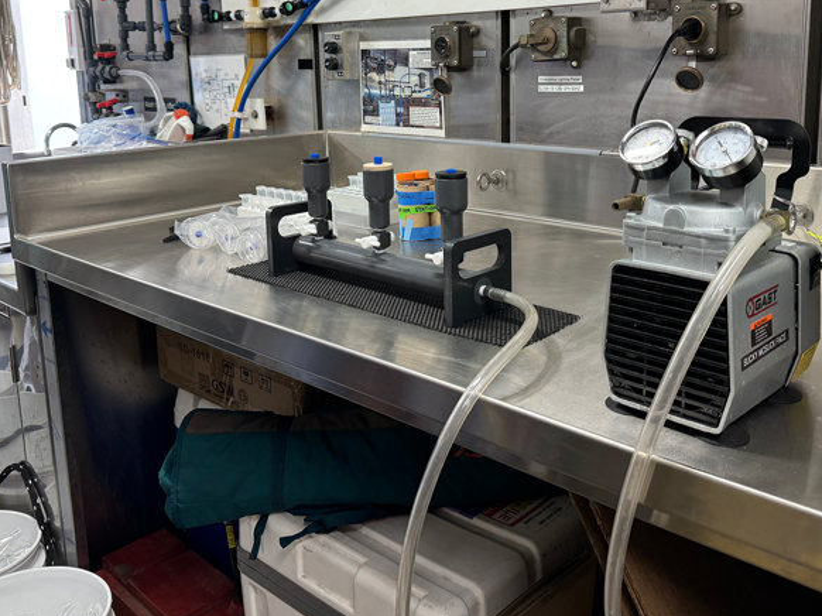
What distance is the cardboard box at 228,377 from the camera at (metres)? ~1.67 m
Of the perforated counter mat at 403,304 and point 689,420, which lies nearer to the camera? point 689,420
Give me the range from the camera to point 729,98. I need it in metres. ~1.66 m
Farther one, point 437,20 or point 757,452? point 437,20
